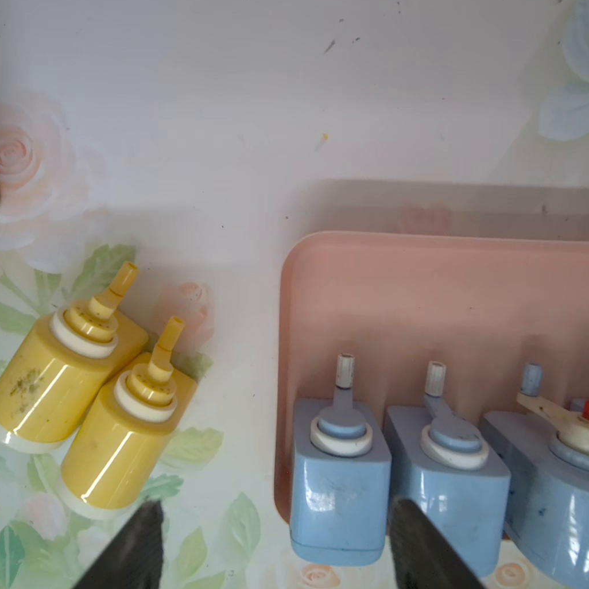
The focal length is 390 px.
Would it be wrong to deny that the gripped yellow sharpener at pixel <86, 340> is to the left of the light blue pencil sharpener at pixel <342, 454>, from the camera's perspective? Yes.
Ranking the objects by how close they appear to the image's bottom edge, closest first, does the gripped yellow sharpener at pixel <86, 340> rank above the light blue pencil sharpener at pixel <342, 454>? No.
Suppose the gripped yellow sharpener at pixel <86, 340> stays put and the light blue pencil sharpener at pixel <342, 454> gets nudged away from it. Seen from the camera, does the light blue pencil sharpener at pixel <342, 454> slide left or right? Right.
